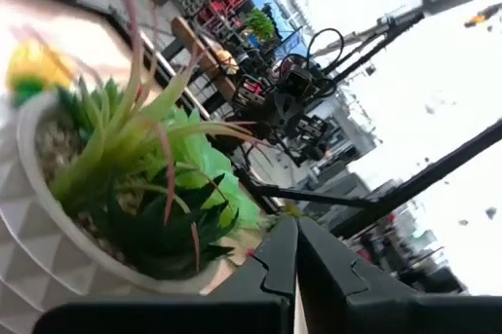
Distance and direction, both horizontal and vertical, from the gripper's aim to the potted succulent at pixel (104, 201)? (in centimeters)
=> left 7.9 centimeters, then up 0.3 centimeters
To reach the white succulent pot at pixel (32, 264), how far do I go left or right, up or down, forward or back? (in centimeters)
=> left 10.1 centimeters, then down 1.6 centimeters, then forward 0.4 centimeters
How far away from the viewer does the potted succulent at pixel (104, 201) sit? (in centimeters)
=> roughly 12.9 centimeters
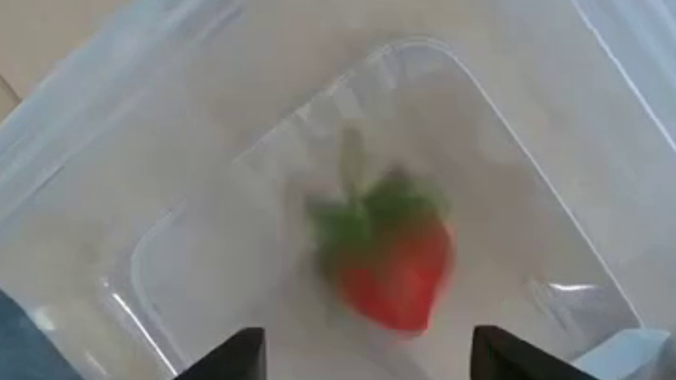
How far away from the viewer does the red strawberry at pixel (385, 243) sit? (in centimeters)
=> roughly 17.6 centimeters
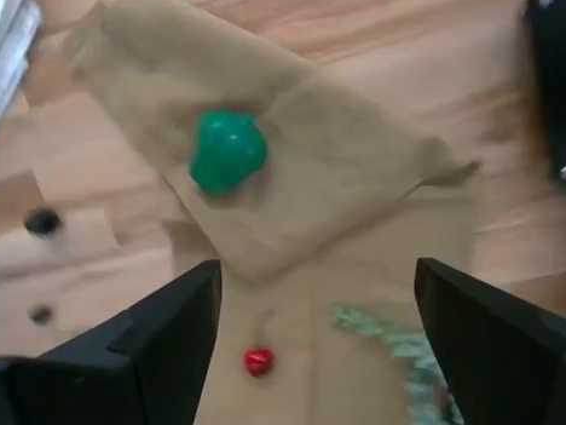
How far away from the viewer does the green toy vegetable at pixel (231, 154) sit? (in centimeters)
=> roughly 24.9 centimeters
